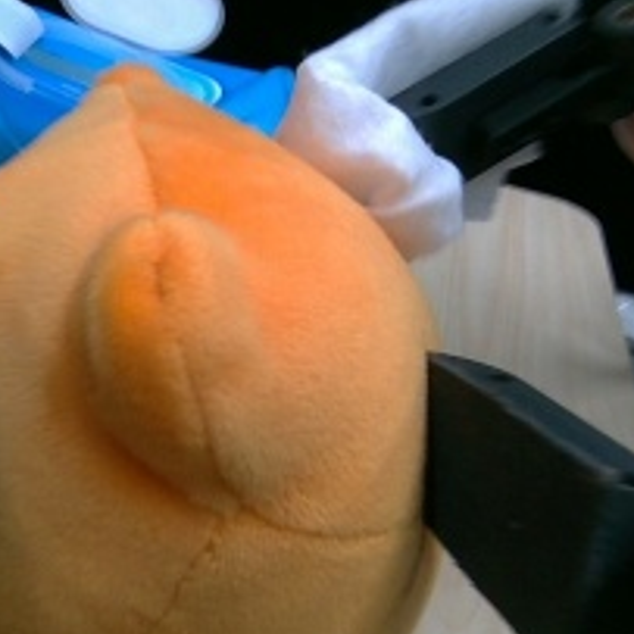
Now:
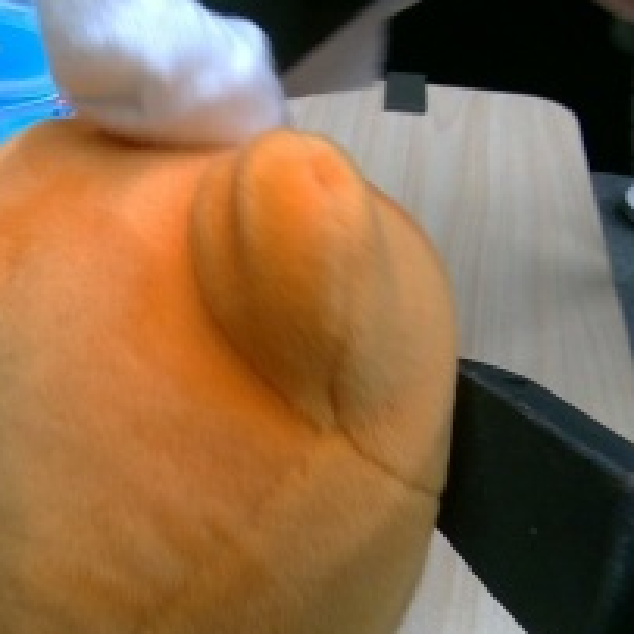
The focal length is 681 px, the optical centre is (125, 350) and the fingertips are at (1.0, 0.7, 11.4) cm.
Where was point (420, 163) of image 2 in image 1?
[466, 252]
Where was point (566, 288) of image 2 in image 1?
[593, 377]
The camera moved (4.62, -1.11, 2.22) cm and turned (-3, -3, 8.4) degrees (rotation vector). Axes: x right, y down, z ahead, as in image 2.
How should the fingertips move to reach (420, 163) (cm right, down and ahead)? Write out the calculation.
In image 1: (466, 252)
Lens distortion: small
With the camera's turn undone = (466, 252) rotated by (3, 3, -8.4) degrees = (494, 159)
Shift in x = 494 − 420 = 74 px
Pixels from centre = 494 − 125 = 369 px
Depth = (focal length × move right − pixels from centre × move ahead) / shift = (681 × 4.62 − 369 × 2.22) / 74 = (3146.22 − 819.18) / 74 = 2327.04 / 74 = 31.4 cm
Right of the camera ≈ 13.8 cm
Down from the camera ≈ -8.7 cm
Offset = (right, down, depth) − fingertips = (13.8, -8.7, 31.4) − (1.0, 0.7, 11.4) = (12.8, -9.4, 20.0) cm
Would closing now pinch that exact spot? no
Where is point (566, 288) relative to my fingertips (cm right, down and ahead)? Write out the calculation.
In image 1: (593, 377)
Lens distortion: small
With the camera's turn undone = (593, 377) rotated by (3, 3, -8.4) degrees = (645, 268)
Shift in x = 645 − 566 = 79 px
Pixels from centre = 645 − 125 = 520 px
Depth = (focal length × move right − pixels from centre × move ahead) / shift = (681 × 4.62 − 520 × 2.22) / 79 = (3146.22 − 1154.4) / 79 = 1991.82 / 79 = 25.2 cm
Right of the camera ≈ 16.5 cm
Down from the camera ≈ -2.3 cm
Offset = (right, down, depth) − fingertips = (16.5, -2.3, 25.2) − (1.0, 0.7, 11.4) = (15.5, -3.0, 13.8) cm
Would closing now pinch that exact spot? no
